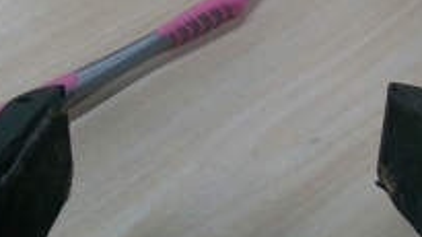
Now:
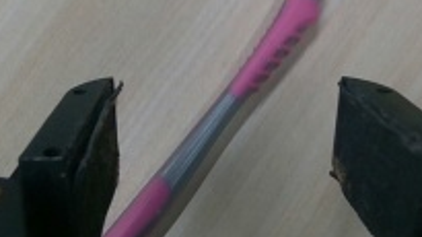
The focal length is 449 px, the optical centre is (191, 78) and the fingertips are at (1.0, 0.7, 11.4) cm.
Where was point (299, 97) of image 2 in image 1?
[209, 62]
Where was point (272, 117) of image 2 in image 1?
[182, 69]
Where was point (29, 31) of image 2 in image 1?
out of view
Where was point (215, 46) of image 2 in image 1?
[159, 10]
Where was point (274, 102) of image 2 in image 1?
[187, 60]
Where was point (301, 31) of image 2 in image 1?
[227, 13]
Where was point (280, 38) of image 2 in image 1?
[209, 6]
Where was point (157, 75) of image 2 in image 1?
[108, 20]
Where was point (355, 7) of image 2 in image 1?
[276, 15]
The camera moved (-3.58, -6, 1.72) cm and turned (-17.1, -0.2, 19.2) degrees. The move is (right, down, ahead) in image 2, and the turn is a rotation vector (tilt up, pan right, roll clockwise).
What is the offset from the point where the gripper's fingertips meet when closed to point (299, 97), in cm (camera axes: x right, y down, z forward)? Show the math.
In image 1: (209, 62)
Lens distortion: small
With the camera's turn undone = (209, 62) rotated by (17.1, 0.2, -19.2) degrees = (182, -81)
Parallax in y = -81 - 97 = -178 px
Pixels from centre = -81 - 78 = -159 px
Depth = (focal length × move down - pixels from centre × move ahead) / parallax = (449 × (-6) - (-159) × 1.72) / (-178) = (-2694 - (-273.48)) / (-178) = -2420.52 / (-178) = 13.6 cm
Right of the camera = (x - centre x) × depth / focal length = (299 - 191) × 13.6 / 449 = 3.3 cm
Down from the camera = (y - centre y) × depth / focal length = (97 - 78) × 13.6 / 449 = 0.6 cm
From the fingertips = (right, down, depth) - fingertips = (3.3, 0.6, 13.6) - (1.0, 0.7, 11.4) = (2.3, -0.1, 2.2) cm
Between the fingers? no
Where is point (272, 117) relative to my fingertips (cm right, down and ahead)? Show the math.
In image 1: (182, 69)
Lens distortion: small
With the camera's turn undone = (182, 69) rotated by (17.1, 0.2, -19.2) degrees = (157, -64)
Parallax in y = -64 - 117 = -181 px
Pixels from centre = -64 - 78 = -142 px
Depth = (focal length × move down - pixels from centre × move ahead) / parallax = (449 × (-6) - (-142) × 1.72) / (-181) = (-2694 - (-244.24)) / (-181) = -2449.76 / (-181) = 13.5 cm
Right of the camera = (x - centre x) × depth / focal length = (272 - 191) × 13.5 / 449 = 2.4 cm
Down from the camera = (y - centre y) × depth / focal length = (117 - 78) × 13.5 / 449 = 1.2 cm
From the fingertips = (right, down, depth) - fingertips = (2.4, 1.2, 13.5) - (1.0, 0.7, 11.4) = (1.4, 0.5, 2.1) cm
Between the fingers? no
